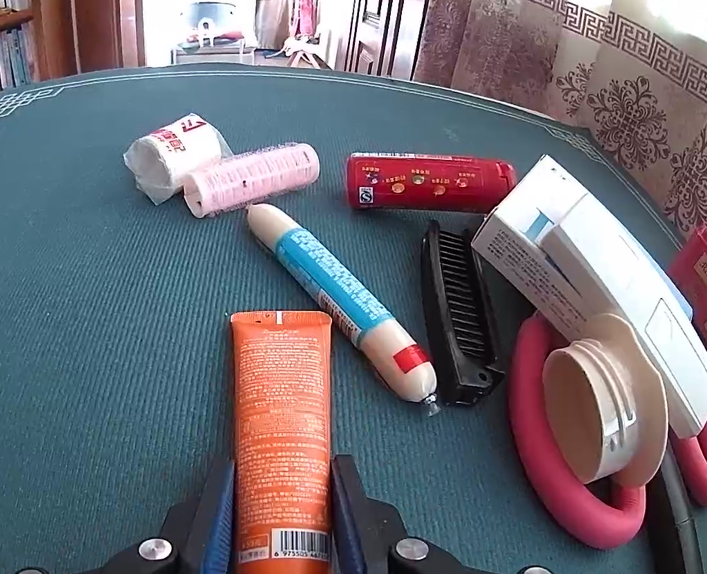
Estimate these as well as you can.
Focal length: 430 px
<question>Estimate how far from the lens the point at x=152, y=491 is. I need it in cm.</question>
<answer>10.6 centimeters</answer>
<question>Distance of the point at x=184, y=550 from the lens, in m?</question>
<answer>0.068 meters</answer>
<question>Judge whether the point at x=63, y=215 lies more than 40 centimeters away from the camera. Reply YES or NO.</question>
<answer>NO</answer>
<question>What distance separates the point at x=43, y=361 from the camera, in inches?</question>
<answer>5.0 inches</answer>
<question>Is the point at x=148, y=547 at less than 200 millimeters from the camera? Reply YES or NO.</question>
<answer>YES</answer>
